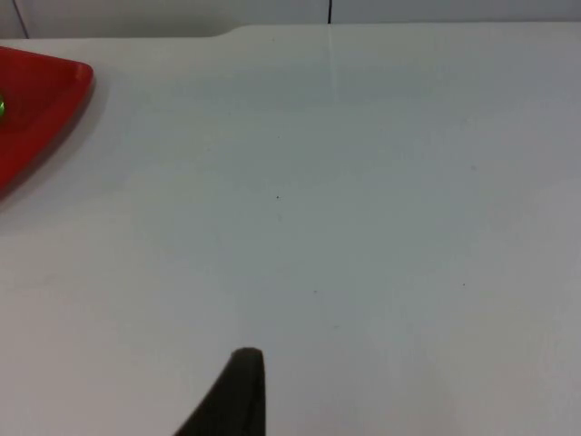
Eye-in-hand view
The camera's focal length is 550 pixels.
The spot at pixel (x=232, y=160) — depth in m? 0.561 meters.
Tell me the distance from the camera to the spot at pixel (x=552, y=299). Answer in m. 0.456 meters.
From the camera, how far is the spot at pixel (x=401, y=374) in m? 0.413 meters.
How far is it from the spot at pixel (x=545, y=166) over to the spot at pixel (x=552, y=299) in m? 0.161 meters.
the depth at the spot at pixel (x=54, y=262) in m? 0.479 meters.
